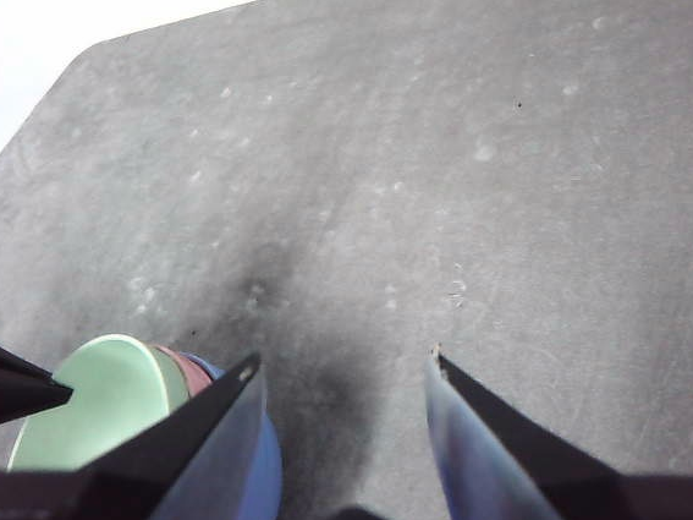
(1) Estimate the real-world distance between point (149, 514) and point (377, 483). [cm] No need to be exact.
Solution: Straight line: 29 centimetres.
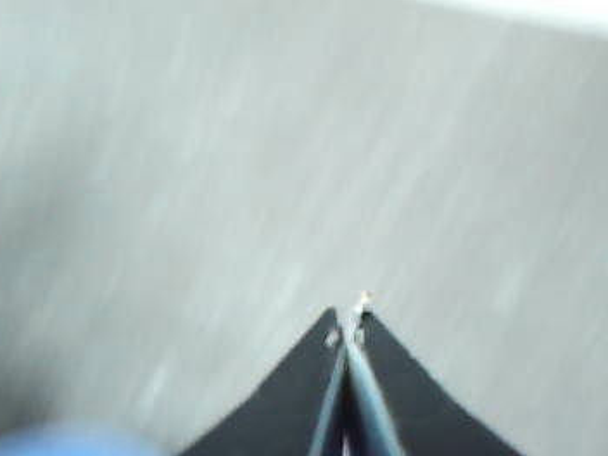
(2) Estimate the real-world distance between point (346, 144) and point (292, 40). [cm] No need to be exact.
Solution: Straight line: 15 centimetres.
